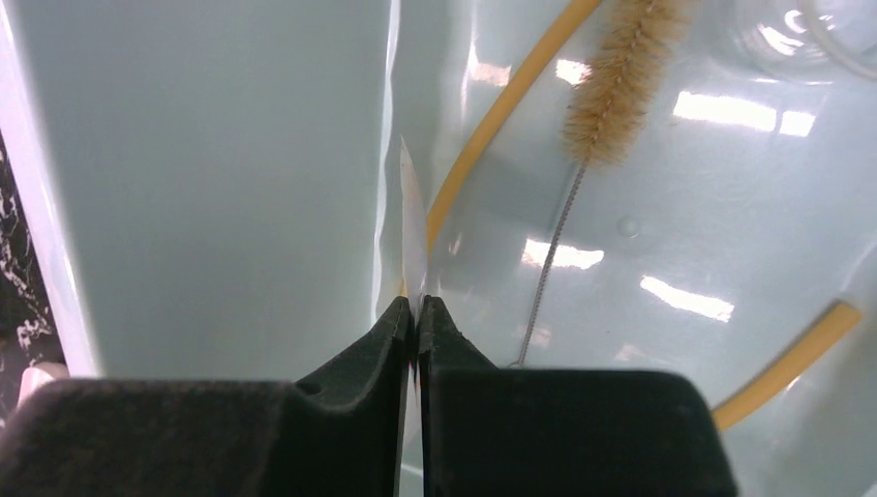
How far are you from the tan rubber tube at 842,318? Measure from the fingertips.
15.1cm

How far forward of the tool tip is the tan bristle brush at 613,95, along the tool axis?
5.9cm

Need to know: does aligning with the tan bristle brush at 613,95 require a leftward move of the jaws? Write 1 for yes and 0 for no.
0

